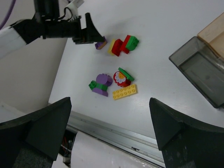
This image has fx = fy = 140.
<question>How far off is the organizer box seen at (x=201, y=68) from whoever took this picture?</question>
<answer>The depth is 35.6 cm.</answer>
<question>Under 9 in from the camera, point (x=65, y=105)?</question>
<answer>yep</answer>
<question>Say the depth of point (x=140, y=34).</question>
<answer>51.2 cm or so.</answer>
